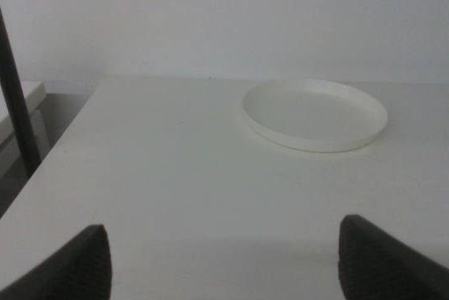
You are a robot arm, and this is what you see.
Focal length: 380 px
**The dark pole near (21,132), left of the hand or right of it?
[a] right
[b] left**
b

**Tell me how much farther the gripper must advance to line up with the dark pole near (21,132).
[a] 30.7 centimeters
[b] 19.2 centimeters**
a

